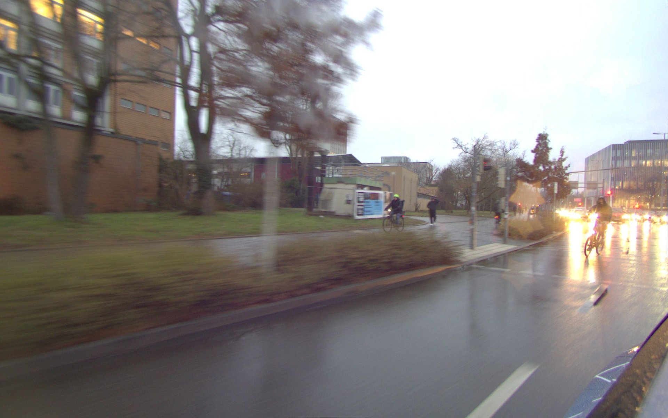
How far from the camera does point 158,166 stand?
2605 cm

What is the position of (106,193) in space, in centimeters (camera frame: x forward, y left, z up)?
(2173, 1402, 70)

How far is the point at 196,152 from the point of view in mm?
17442

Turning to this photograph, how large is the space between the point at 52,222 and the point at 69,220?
44 centimetres

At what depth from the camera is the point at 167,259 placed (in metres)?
4.85

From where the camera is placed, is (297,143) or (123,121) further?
(123,121)

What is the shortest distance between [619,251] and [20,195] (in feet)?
87.4

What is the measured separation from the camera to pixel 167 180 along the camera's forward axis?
76.5 feet

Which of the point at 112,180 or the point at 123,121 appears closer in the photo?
the point at 112,180

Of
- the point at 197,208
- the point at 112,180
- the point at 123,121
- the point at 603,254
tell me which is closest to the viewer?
the point at 603,254

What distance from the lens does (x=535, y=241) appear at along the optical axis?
1510 cm

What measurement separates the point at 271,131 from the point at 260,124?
0.39m

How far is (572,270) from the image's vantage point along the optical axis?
833 cm

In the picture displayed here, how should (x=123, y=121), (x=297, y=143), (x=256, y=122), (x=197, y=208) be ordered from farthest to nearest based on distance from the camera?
(x=123, y=121) > (x=197, y=208) > (x=297, y=143) > (x=256, y=122)

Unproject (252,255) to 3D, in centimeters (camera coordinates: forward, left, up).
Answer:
(592, 132, -83)

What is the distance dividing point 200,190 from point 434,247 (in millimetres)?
12668

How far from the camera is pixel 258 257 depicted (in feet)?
20.4

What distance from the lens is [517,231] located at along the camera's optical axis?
17.0 metres

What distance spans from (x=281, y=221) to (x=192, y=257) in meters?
11.0

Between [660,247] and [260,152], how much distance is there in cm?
2190

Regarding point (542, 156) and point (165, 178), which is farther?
point (165, 178)

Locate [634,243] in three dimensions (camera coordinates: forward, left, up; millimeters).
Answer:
(15379, -13558, -1641)

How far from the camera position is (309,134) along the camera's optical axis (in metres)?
6.00
